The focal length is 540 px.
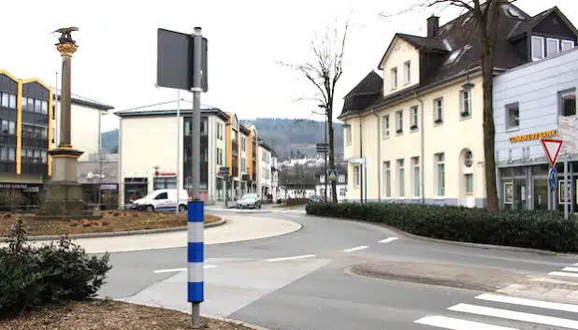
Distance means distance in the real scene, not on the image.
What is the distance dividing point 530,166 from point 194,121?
886 inches

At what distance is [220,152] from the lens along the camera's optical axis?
7062 centimetres

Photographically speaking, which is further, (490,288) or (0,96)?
(0,96)

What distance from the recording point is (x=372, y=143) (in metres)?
41.1

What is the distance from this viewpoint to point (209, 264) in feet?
42.7

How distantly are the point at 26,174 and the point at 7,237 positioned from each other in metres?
69.8

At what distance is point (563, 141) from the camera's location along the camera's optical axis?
15.5 meters

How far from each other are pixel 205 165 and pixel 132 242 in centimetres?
4819

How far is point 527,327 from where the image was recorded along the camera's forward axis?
6660mm

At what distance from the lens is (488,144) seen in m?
18.5

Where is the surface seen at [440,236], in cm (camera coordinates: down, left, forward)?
(242, -518, 1855)

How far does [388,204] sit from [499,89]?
8.02 m

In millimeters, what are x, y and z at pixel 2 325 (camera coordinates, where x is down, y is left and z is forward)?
(1622, 2891, 5488)

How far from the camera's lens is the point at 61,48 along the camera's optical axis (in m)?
25.7

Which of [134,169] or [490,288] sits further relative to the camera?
[134,169]

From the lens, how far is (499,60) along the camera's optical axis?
28.5 m

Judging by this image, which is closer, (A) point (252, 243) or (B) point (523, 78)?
(A) point (252, 243)

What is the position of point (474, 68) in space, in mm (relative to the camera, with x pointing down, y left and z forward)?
(-4979, -9595, 28125)

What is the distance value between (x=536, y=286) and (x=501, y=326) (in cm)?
319

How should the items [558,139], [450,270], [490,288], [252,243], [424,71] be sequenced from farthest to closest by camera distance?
[424,71], [252,243], [558,139], [450,270], [490,288]

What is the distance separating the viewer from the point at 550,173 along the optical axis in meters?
15.7

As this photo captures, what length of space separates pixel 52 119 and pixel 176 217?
54.0m

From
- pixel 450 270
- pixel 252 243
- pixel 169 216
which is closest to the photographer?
pixel 450 270
